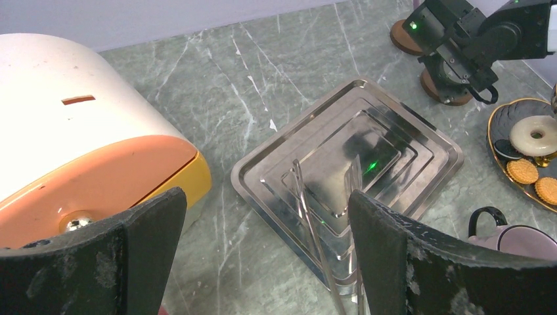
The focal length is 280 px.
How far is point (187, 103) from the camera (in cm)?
52.2
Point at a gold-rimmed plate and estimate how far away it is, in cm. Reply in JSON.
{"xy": [508, 122], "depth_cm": 53.1}
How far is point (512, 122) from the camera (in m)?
0.532
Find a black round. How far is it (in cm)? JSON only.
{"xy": [505, 149], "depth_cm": 49.2}
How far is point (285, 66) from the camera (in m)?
0.581
